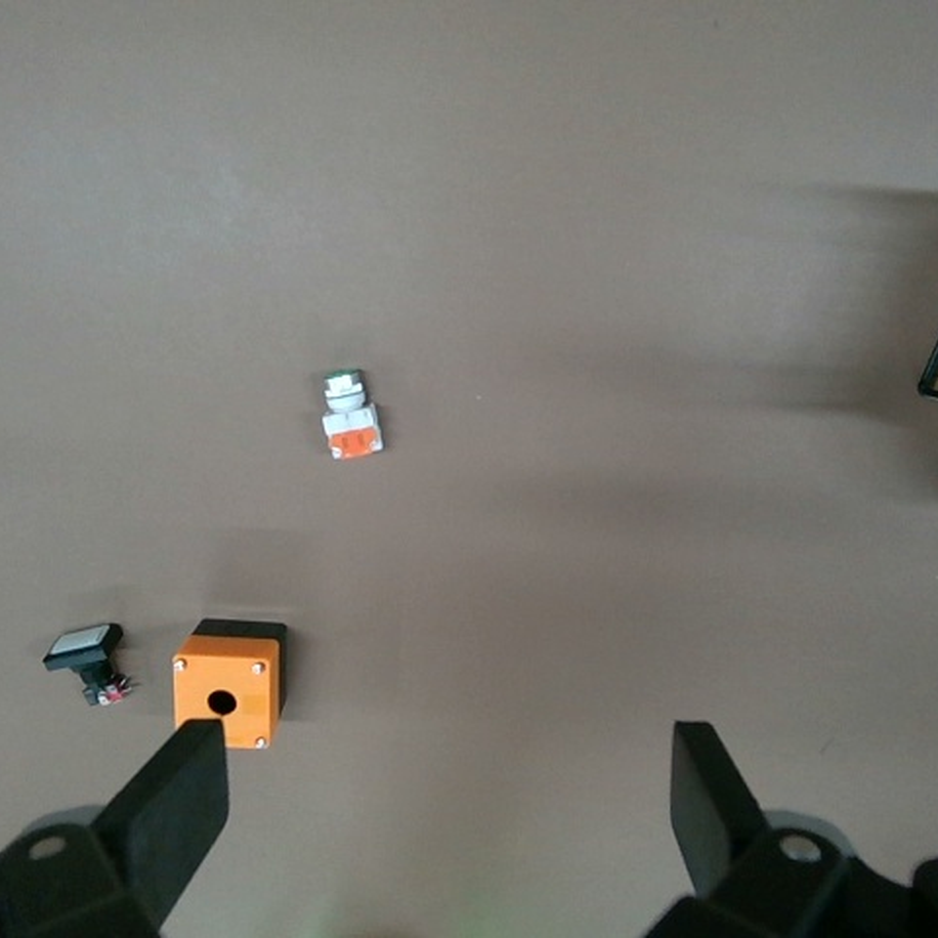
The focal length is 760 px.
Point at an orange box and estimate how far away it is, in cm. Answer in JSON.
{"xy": [227, 669], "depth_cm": 56.3}
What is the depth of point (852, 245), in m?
0.575
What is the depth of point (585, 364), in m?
0.585
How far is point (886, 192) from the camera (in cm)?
56.7
